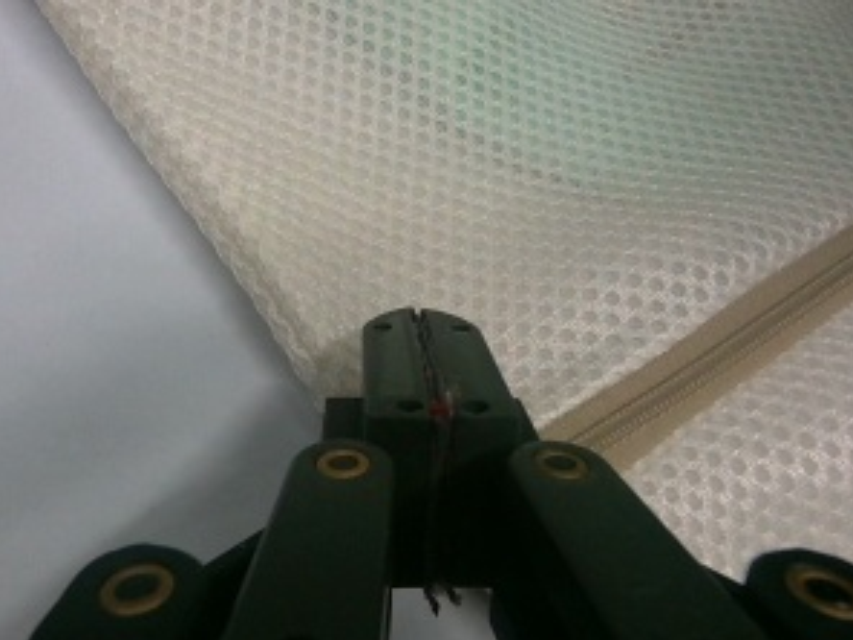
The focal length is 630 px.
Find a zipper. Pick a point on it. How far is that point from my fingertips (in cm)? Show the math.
Where the fingertips would meet: at (410, 387), depth ≈ 11.4 cm
Zipper: at (626, 419), depth ≈ 10.2 cm
Ahead = object depth - fingertip depth = 10.2 - 11.4 = -1.2 cm
Right of the fingertips ≈ 3.4 cm
Down from the fingertips ≈ 0.4 cm
Straight-line distance = sqrt(ahead^2 + right^2 + down^2) = sqrt((-1.2)^2 + 3.4^2 + 0.4^2) = 3.6 cm
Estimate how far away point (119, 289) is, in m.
0.114
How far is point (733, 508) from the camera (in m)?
0.100
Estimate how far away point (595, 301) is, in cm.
11.1
